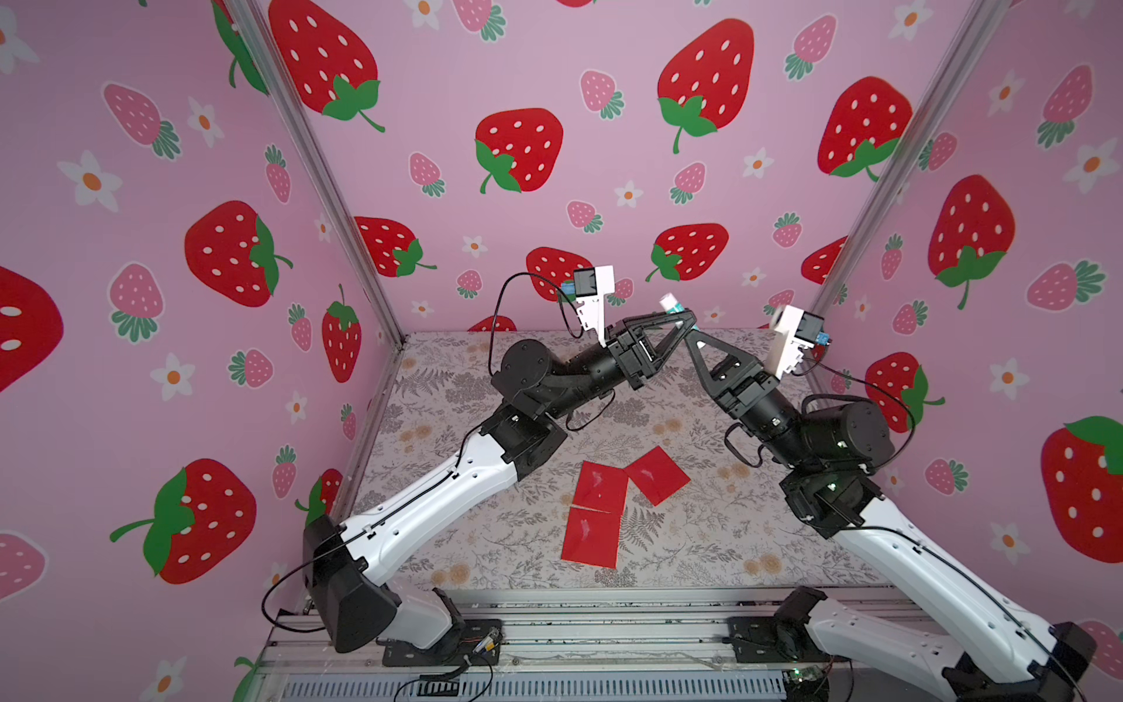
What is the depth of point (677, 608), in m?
0.818
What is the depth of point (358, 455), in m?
1.051
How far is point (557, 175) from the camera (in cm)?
92.6
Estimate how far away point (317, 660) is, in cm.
73.8
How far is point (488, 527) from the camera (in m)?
0.891
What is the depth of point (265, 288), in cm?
76.1
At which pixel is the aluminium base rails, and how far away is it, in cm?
(568, 646), 76.4 cm
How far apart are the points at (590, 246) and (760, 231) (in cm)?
41.1
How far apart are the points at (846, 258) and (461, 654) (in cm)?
119.2
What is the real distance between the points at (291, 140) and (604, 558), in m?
1.018
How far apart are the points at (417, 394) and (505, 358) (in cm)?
73.9
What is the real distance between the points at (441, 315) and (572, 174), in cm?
55.0
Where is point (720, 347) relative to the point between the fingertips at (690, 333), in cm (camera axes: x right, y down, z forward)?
3.1, 1.9, -1.7
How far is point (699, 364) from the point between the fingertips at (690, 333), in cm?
4.1
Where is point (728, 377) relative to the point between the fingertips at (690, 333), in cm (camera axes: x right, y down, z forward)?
3.9, 5.2, -1.6
